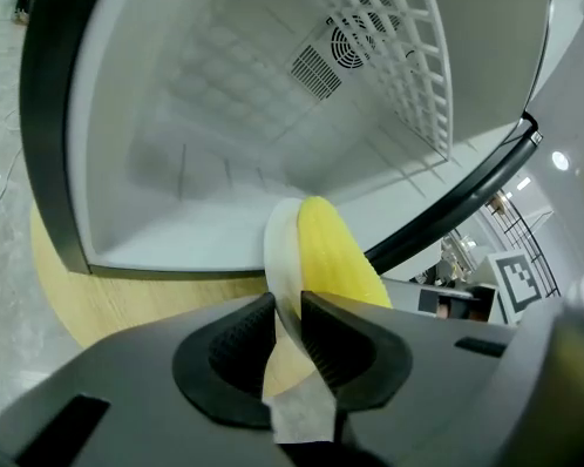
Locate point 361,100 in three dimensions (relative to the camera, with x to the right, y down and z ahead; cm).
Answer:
(13.4, -24.4, 26.3)

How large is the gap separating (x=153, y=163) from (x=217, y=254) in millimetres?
114

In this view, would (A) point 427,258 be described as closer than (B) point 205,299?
No

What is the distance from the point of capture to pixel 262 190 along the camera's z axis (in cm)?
26.0

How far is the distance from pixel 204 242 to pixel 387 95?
1.169ft

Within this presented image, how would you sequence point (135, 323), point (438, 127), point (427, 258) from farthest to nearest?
point (427, 258)
point (438, 127)
point (135, 323)

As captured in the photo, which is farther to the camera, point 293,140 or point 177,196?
point 293,140

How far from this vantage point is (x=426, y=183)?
258mm

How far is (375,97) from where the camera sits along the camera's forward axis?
0.865 ft

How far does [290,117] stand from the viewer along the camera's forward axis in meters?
0.258

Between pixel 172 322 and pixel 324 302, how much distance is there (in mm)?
78

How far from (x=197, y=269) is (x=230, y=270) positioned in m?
0.032

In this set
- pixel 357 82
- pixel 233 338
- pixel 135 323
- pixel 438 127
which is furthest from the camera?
pixel 357 82

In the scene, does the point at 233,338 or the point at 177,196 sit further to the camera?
the point at 177,196

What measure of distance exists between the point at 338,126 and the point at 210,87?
0.240m

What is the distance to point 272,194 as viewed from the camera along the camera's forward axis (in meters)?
0.276

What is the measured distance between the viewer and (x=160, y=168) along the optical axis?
144 mm

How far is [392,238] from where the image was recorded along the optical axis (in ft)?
1.018

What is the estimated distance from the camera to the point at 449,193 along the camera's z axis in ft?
0.789

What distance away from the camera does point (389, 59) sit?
0.131 meters

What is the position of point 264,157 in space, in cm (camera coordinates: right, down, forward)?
(-5.1, -14.1, 30.7)

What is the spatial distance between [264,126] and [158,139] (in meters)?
0.164

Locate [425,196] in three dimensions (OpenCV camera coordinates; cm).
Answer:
(23.0, -5.7, 26.1)
